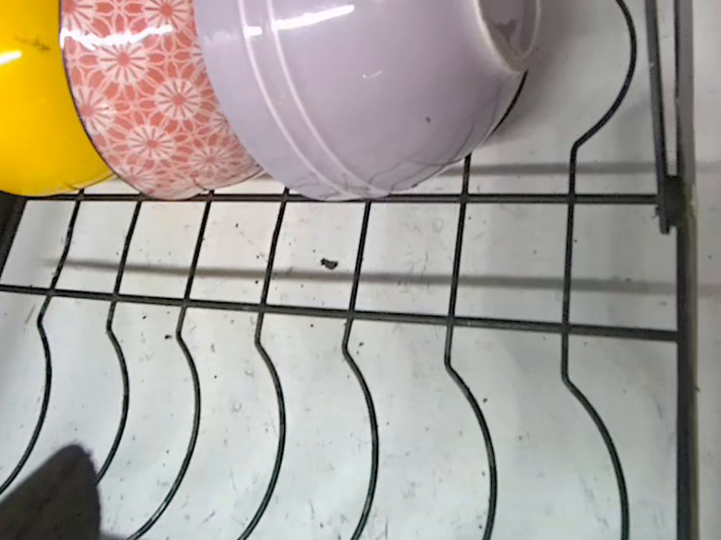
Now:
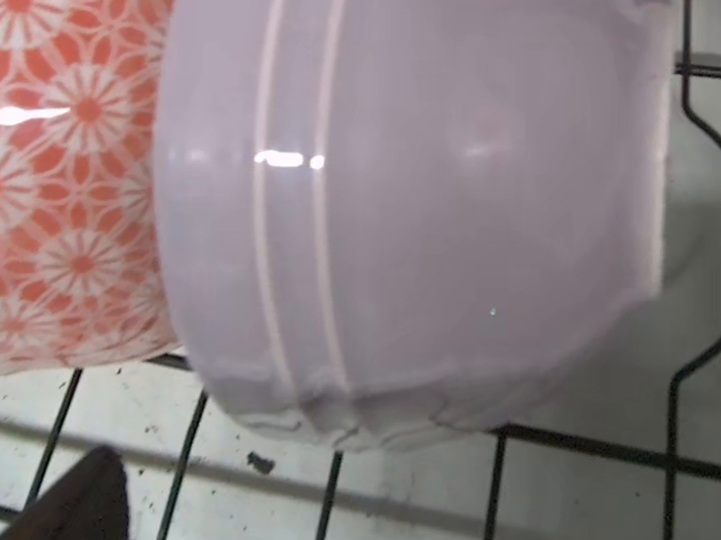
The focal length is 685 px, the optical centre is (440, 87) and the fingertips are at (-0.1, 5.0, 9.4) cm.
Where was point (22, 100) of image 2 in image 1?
[133, 9]
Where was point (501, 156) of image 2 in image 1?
out of view
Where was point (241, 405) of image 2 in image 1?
[285, 174]
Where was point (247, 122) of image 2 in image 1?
[236, 8]
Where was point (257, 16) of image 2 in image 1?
out of view
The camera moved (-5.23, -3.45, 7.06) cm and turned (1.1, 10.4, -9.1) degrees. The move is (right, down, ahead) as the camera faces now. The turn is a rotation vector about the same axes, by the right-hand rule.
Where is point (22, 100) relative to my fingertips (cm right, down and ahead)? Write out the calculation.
Same point in image 1: (133, 9)
Lens distortion: small
Corrected for the turn = (133, 9) rotated by (-1.1, -10.4, 9.1) degrees = (-12, -48)
Disparity in y = -48 - 100 = -148 px
Pixels from centre = -48 - 87 = -135 px
Depth = (focal length * move down - pixels from centre * move ahead) / disparity = (685 * (-3.45) - (-135) * 7.06) / (-148) = (-2363.25 - (-953.1)) / (-148) = -1410.15 / (-148) = 9.5 cm
Right of the camera = (x - centre x) * depth / focal length = (22 - 440) * 9.5 / 685 = -5.8 cm
Down from the camera = (y - centre y) * depth / focal length = (100 - 87) * 9.5 / 685 = 0.2 cm
Offset = (right, down, depth) - fingertips = (-5.8, 0.2, 9.5) - (-0.1, 5.0, 9.4) = (-5.7, -4.8, 0.1) cm
Would closing now pinch that exact spot? no
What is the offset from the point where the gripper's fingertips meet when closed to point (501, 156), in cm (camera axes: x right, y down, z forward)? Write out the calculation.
Same point in image 1: out of view, so can't triangulate
Depth ~ 9.1 cm
Right of the camera = (x - centre x) * depth / focal length = (501 - 440) * 9.1 / 685 = 0.8 cm
Down from the camera = (y - centre y) * depth / focal length = (156 - 87) * 9.1 / 685 = 0.9 cm
Offset = (right, down, depth) - fingertips = (0.8, 0.9, 9.1) - (-0.1, 5.0, 9.4) = (0.9, -4.1, -0.3) cm
Would closing now pinch that exact spot? no
